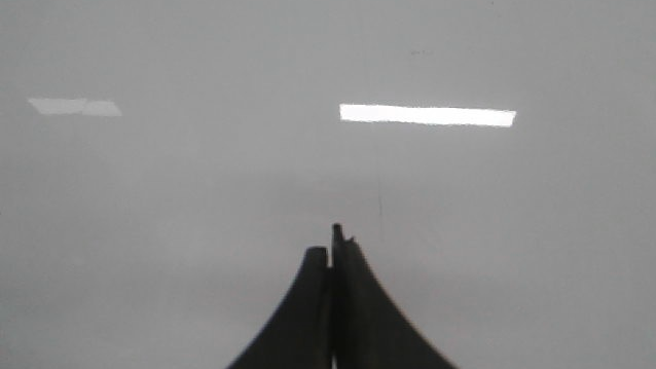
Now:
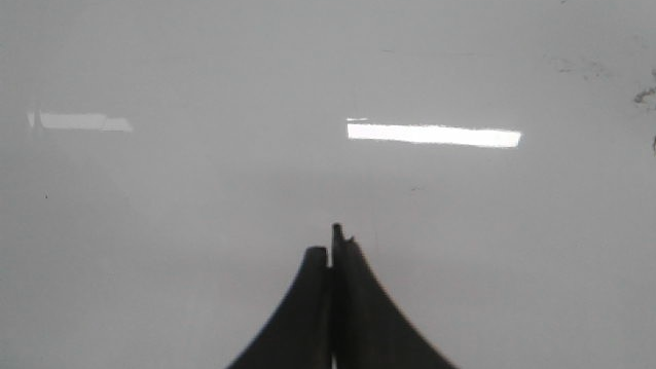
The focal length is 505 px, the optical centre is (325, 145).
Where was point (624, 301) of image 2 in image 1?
[653, 168]
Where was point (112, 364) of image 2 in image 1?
[73, 260]
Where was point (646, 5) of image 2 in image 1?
out of view
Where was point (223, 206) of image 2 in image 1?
[196, 78]
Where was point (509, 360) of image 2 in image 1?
[522, 238]
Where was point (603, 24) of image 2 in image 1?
out of view
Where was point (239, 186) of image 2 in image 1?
[213, 56]
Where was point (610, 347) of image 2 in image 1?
[637, 221]
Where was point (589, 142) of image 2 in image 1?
out of view
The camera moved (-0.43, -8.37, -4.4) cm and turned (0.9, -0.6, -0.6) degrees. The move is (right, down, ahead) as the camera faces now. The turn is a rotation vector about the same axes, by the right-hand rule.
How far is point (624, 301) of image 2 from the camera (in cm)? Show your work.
Match in image 1: (653, 168)
Lens distortion: small
Without the rotation = (653, 168) rotated by (-0.9, 0.6, 0.6) degrees = (661, 180)
Disparity in y = 180 - 301 = -121 px
Pixels from centre = 180 - 145 = 35 px
Depth = (focal length · move down - pixels from centre · move ahead) / disparity = (505 · (-8.37) - 35 · (-4.4)) / (-121) = (-4226.85 - (-154)) / (-121) = -4072.85 / (-121) = 33.7 cm
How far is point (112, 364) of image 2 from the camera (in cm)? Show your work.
Match in image 1: (73, 260)
Lens distortion: small
Without the rotation = (73, 260) rotated by (-0.9, 0.6, 0.6) degrees = (77, 265)
Disparity in y = 265 - 364 = -99 px
Pixels from centre = 265 - 145 = 120 px
Depth = (focal length · move down - pixels from centre · move ahead) / disparity = (505 · (-8.37) - 120 · (-4.4)) / (-99) = (-4226.85 - (-528)) / (-99) = -3698.85 / (-99) = 37.4 cm
